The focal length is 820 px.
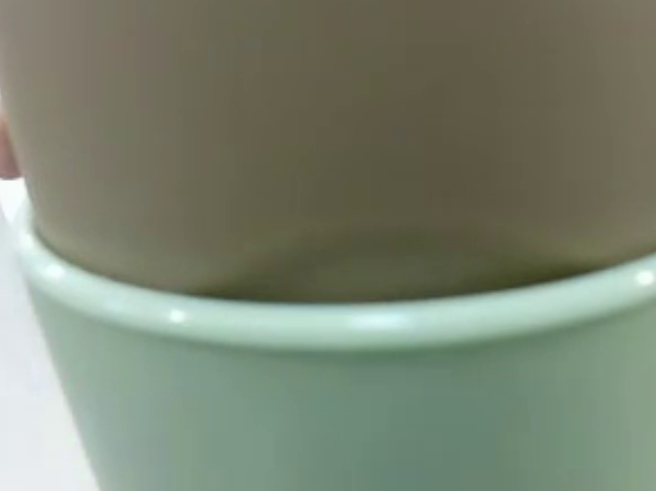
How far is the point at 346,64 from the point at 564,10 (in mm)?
16

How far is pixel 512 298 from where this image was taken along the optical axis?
60mm

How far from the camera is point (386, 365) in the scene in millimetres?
61

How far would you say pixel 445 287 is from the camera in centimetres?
6.2

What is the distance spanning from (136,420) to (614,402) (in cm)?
4.3

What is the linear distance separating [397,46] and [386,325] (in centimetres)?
2.1

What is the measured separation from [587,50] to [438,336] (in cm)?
2.4

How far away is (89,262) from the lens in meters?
0.069

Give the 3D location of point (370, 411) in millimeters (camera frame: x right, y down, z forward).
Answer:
(3, 13, 63)

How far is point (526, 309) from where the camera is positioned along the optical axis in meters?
0.061

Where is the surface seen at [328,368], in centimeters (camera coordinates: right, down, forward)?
(0.0, 0.9, 6.2)

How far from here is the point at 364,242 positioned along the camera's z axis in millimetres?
62

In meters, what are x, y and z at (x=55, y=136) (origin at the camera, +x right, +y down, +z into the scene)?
(-0.023, -0.009, 0.065)

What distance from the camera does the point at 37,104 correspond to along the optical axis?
65 millimetres

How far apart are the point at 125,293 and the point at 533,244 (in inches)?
1.33

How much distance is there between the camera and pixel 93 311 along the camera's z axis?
2.64 inches

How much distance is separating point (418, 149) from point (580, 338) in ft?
0.065

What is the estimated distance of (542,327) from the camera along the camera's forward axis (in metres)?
0.060
